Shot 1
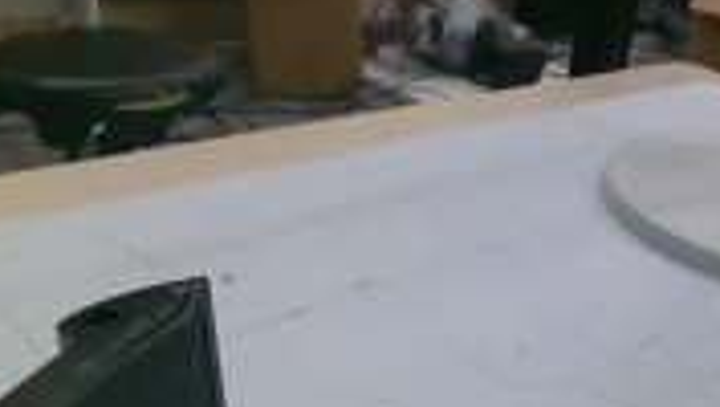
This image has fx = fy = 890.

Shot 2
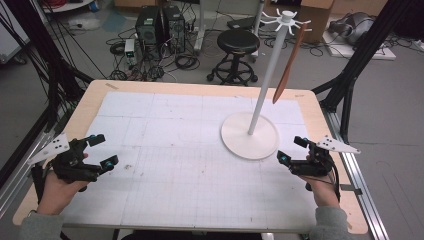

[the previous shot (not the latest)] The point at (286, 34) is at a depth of 238 centimeters.
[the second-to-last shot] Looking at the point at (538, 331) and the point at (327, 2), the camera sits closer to the point at (538, 331).
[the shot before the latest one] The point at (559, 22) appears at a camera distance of 323 centimeters.
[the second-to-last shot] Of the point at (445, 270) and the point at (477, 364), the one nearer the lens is the point at (477, 364).
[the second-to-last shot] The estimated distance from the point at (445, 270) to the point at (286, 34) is 203 centimeters.
